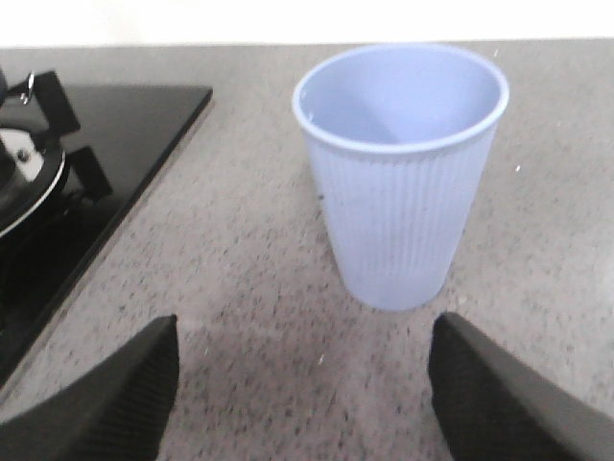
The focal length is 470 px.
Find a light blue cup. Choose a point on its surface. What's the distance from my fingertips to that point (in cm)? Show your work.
Where the fingertips would meet: at (313, 348), depth ≈ 11.7 cm
Light blue cup: at (397, 119), depth ≈ 22.6 cm
Ahead = object depth - fingertip depth = 22.6 - 11.7 = 10.9 cm
Right of the fingertips ≈ 4.1 cm
Down from the fingertips ≈ -8.0 cm
Straight-line distance = √(ahead² + right² + down²) = √(10.9² + 4.1² + (-8.0)²) = 14.1 cm
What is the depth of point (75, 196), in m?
0.328
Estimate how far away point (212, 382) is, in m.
0.219
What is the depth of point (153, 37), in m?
0.527
